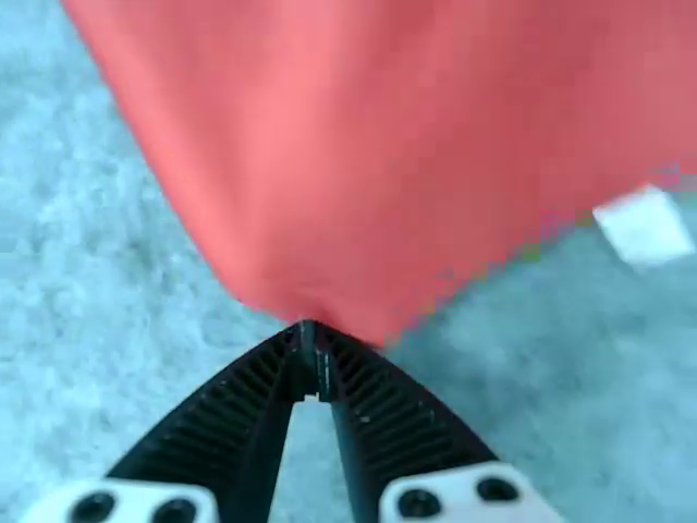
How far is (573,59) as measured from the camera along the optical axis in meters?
0.130

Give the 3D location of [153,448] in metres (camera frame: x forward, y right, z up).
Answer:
(0.085, -0.031, -0.033)

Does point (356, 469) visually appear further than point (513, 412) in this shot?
No

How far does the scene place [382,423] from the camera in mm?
92

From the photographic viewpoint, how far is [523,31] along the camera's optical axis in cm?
12.8

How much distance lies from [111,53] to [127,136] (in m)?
0.021

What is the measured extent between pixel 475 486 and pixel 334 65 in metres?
0.098

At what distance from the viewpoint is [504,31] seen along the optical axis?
0.127m

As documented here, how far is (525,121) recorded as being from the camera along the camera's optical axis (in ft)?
0.433

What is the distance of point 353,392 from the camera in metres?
0.102

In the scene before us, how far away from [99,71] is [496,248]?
0.117m

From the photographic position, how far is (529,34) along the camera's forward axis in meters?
0.128

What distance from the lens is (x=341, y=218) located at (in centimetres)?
13.1

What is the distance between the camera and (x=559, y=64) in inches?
5.12

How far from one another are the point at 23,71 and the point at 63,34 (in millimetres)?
14

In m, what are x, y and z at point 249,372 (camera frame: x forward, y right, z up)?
(0.106, -0.018, -0.025)

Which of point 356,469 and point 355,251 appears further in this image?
point 355,251

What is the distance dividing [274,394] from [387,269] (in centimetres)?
4.9

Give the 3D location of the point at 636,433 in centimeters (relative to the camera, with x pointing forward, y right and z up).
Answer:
(16.3, 9.9, -5.8)

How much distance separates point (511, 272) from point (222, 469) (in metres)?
0.103
